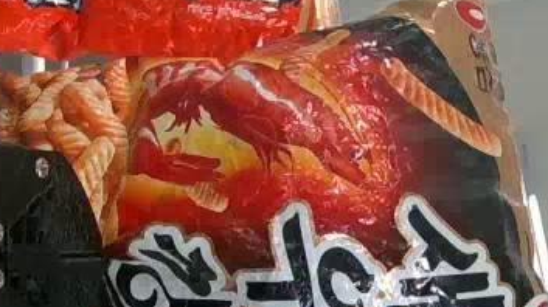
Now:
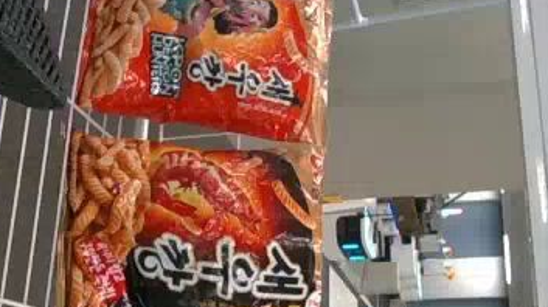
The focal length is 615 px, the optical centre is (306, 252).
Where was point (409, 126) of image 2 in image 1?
hidden
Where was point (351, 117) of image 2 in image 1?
hidden
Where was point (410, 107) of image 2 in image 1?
hidden
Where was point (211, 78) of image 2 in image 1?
out of view
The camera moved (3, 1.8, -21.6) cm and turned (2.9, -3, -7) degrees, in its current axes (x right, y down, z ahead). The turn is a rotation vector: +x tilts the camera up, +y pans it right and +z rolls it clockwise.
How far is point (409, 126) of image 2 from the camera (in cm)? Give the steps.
Match in image 1: hidden, so can't triangulate
Estimated depth ≈ 177.1 cm
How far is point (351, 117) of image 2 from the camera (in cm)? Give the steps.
Match in image 1: hidden, so can't triangulate
Estimated depth ≈ 175.8 cm
